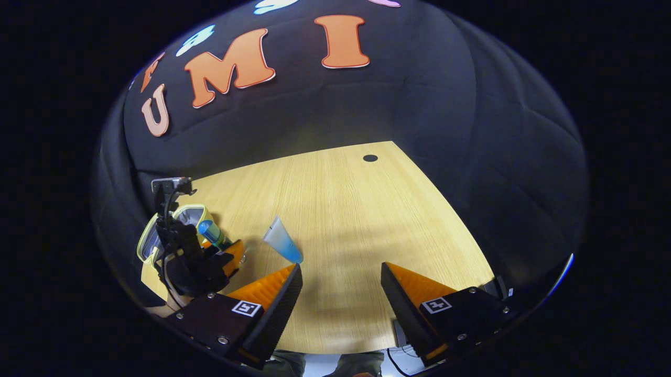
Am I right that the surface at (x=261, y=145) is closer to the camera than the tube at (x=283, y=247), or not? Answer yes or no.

no

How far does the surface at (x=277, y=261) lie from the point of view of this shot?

31.9 cm, roughly.

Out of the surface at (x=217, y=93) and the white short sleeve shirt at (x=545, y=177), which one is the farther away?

I can't find the white short sleeve shirt in this picture.

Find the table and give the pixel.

(x=346, y=209)

